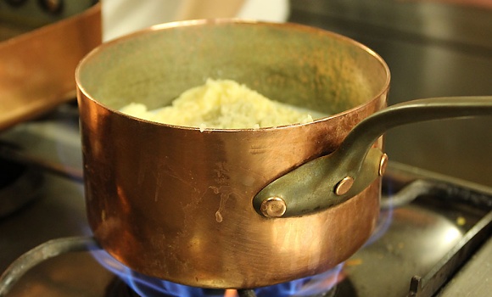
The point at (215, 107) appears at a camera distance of 464 mm.
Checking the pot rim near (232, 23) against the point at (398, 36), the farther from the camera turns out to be the point at (398, 36).
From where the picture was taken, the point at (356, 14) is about 632 mm away.
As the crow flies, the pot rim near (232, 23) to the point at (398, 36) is 171 mm.
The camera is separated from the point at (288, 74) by 508 mm.
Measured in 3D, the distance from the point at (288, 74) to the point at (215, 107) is 62 mm.
